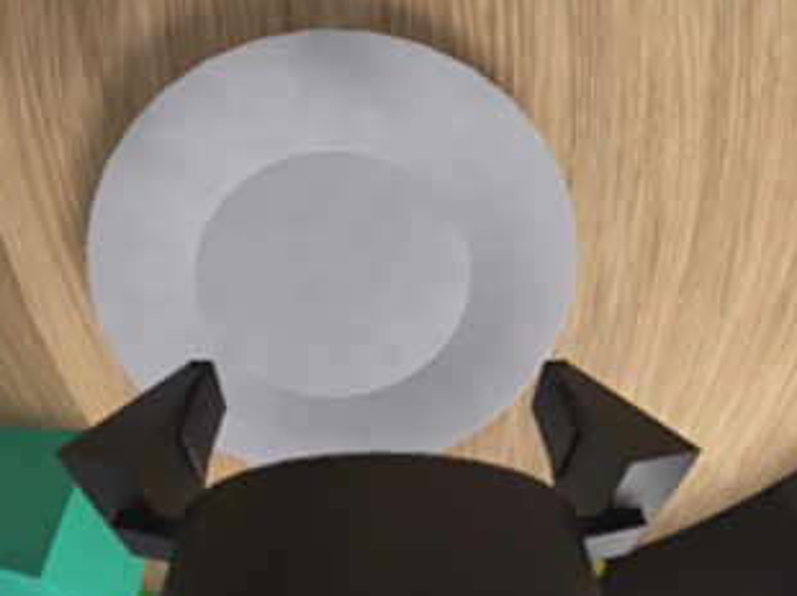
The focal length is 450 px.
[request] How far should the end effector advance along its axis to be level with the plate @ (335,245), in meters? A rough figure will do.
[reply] 0.08 meters
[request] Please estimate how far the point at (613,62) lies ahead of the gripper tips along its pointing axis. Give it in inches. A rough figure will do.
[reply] 4 inches
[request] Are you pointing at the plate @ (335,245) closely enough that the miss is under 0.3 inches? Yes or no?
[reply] no
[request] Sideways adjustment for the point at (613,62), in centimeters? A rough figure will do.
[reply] right 11 centimeters
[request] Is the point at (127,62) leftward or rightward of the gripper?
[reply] left
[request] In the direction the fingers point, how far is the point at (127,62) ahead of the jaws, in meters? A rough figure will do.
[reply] 0.08 meters
